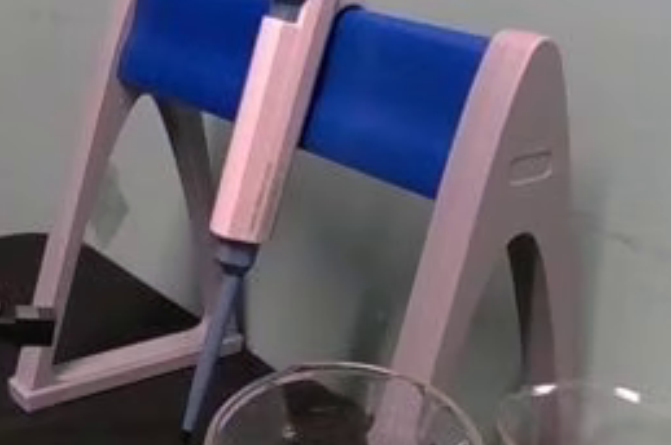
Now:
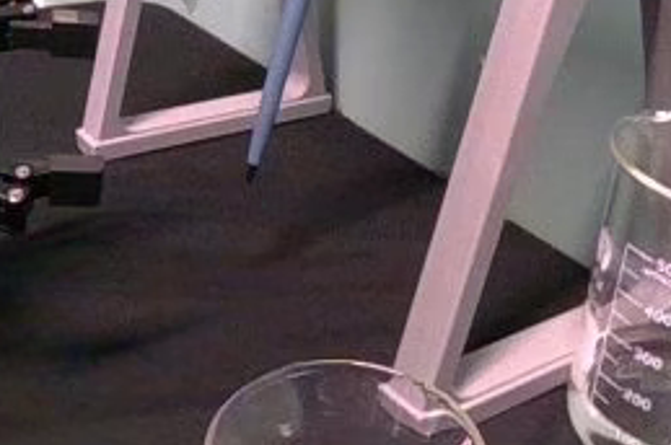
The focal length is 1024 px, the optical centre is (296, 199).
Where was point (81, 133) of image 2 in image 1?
[14, 383]
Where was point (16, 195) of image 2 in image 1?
out of view
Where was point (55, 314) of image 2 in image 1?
out of view
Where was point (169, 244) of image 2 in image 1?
out of view
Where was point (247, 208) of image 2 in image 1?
out of view
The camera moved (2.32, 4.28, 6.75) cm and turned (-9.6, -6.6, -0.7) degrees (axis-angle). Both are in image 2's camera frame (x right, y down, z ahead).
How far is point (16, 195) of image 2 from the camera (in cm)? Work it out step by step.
Match in image 1: out of view, so can't triangulate
Depth by eye ≈ 32.9 cm
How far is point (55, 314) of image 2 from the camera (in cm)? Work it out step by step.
Match in image 1: out of view, so can't triangulate
Depth by eye ≈ 44.1 cm
